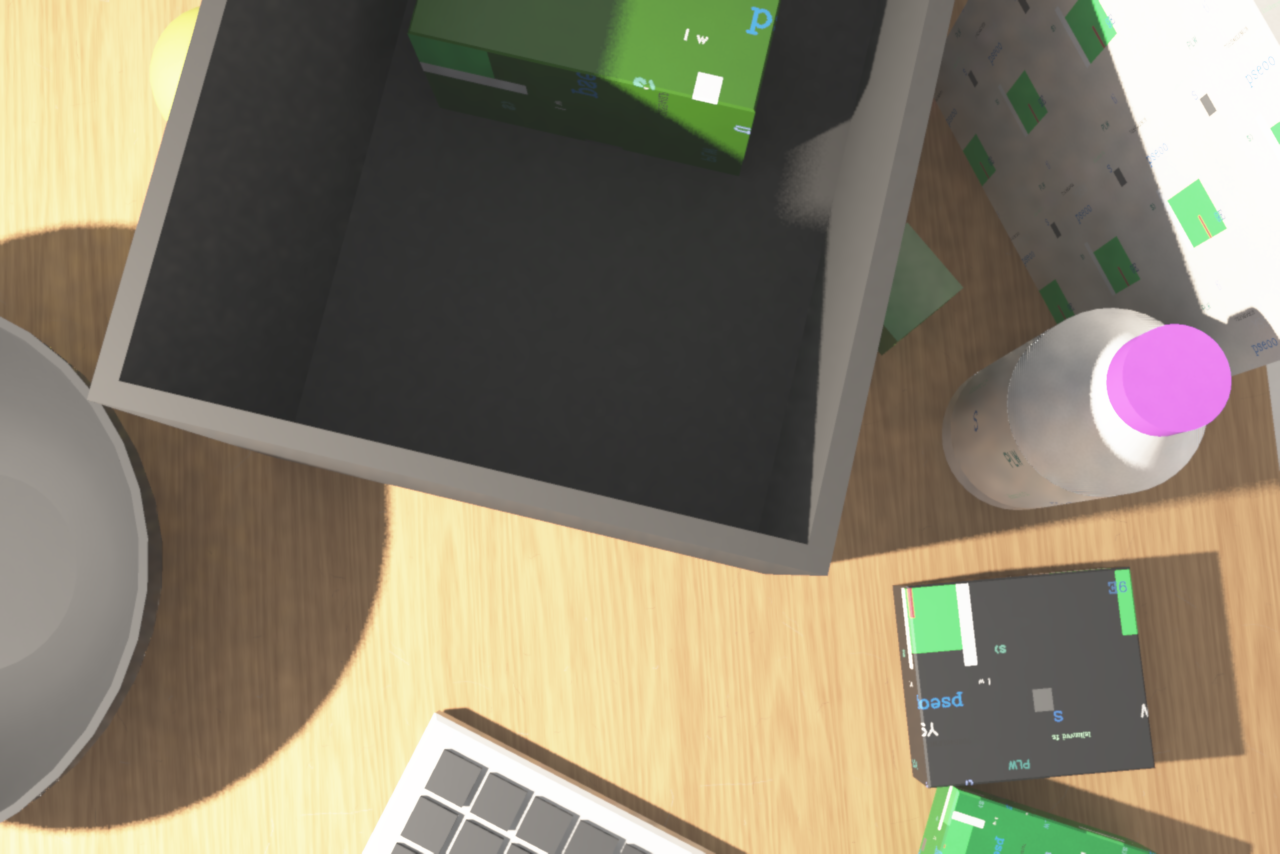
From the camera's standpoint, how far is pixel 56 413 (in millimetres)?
488

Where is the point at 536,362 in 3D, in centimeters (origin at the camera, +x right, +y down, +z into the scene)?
(-4.1, -2.5, 51.2)

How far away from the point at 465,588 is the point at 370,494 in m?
0.053

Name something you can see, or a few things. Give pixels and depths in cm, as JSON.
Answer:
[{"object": "bottle", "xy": [1085, 411], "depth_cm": 38.3}]

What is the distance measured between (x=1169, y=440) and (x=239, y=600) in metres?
0.341

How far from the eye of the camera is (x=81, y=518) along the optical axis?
0.502 meters

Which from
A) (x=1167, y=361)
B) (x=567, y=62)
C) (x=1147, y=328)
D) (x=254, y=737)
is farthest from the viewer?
(x=254, y=737)

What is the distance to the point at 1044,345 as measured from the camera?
1.326ft

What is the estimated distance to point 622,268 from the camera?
51.6 centimetres

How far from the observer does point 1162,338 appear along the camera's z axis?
1.179 ft

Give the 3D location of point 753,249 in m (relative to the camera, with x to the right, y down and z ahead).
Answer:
(0.045, -0.071, 0.517)

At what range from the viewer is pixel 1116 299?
1.493 feet

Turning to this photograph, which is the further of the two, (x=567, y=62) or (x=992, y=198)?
(x=992, y=198)

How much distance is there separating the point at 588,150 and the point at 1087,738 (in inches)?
11.56

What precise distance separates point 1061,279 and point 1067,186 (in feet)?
0.168

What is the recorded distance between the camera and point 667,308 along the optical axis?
0.515m

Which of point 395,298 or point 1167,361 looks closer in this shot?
point 1167,361

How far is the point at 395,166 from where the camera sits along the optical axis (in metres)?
0.521
